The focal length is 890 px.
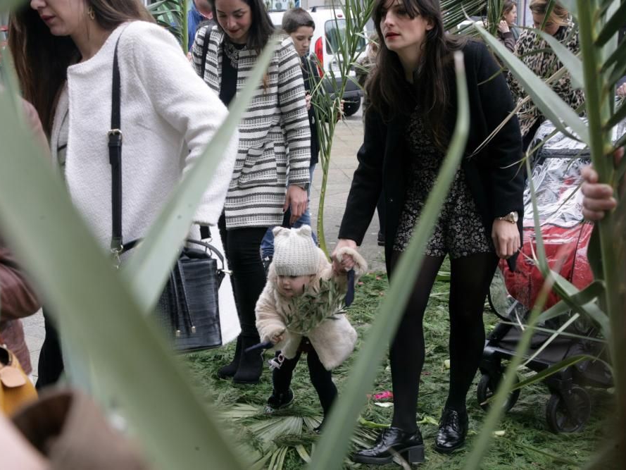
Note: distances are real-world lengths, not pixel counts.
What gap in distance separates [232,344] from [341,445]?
14.9ft

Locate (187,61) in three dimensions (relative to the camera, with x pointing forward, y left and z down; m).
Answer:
(2.67, 0.38, -0.52)

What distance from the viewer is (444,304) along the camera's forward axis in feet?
18.0

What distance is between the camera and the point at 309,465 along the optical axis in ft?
1.48

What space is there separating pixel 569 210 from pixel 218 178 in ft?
6.14

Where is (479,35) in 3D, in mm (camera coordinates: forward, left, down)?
(3731, -696, -835)

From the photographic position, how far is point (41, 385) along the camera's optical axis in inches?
102

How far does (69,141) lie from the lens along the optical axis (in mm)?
2547

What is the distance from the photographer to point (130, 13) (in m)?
2.71

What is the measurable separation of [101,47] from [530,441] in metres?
2.31

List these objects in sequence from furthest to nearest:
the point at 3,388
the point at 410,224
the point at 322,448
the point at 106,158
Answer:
the point at 410,224, the point at 106,158, the point at 3,388, the point at 322,448

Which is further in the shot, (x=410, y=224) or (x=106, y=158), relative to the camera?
(x=410, y=224)

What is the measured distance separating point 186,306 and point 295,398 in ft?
4.94

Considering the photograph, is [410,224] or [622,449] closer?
[622,449]

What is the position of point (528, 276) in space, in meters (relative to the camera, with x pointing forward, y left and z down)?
(3.56, -0.86, 0.17)

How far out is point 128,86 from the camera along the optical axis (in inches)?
101

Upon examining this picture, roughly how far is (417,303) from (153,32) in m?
1.44

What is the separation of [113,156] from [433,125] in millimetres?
1195

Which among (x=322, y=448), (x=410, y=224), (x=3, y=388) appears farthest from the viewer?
(x=410, y=224)

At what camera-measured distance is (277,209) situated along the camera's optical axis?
3.99 meters

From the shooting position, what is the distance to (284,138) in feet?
13.3

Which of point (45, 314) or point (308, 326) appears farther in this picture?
point (308, 326)

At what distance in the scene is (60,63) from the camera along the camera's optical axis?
2772 mm
